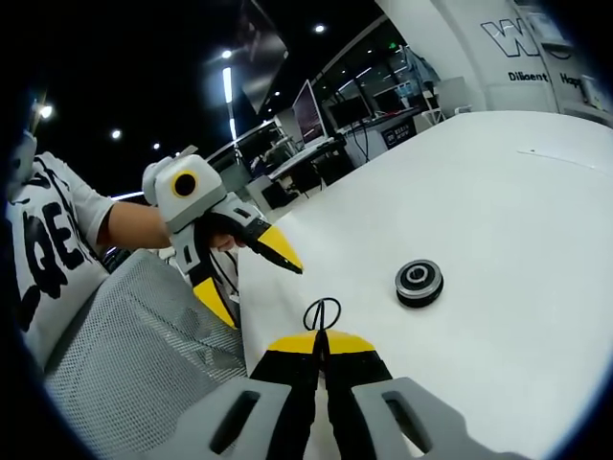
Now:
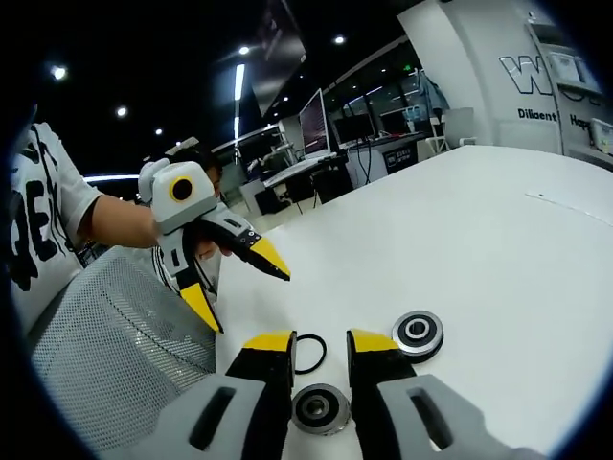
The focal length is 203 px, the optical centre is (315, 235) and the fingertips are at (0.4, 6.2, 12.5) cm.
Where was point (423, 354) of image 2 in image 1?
[425, 296]
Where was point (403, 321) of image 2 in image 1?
[404, 270]
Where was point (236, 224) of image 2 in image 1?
[245, 214]
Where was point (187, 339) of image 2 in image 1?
[214, 330]
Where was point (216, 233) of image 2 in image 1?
[228, 224]
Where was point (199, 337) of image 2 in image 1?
[225, 328]
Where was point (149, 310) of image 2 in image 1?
[177, 305]
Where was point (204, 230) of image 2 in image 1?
[217, 222]
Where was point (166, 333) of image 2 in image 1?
[193, 324]
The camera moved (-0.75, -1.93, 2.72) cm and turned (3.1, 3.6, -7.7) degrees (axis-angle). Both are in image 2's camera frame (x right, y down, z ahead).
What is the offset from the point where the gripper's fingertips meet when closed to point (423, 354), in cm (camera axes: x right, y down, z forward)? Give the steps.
Same point in image 1: (425, 296)
Lens distortion: too large to triangulate
Estimated depth ~ 11.4 cm
Right of the camera ~ 7.9 cm
Down from the camera ~ 8.7 cm
Offset = (right, down, depth) - fingertips = (7.9, 8.7, 11.4) - (0.4, 6.2, 12.5) = (7.5, 2.5, -1.1) cm
Between the fingers? no
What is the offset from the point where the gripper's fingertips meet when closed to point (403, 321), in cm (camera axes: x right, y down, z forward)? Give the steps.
Same point in image 1: (404, 270)
Lens distortion: too large to triangulate
Estimated depth ~ 14.3 cm
Right of the camera ~ 7.1 cm
Down from the camera ~ 7.0 cm
Offset = (right, down, depth) - fingertips = (7.1, 7.0, 14.3) - (0.4, 6.2, 12.5) = (6.7, 0.8, 1.8) cm
Between the fingers? no
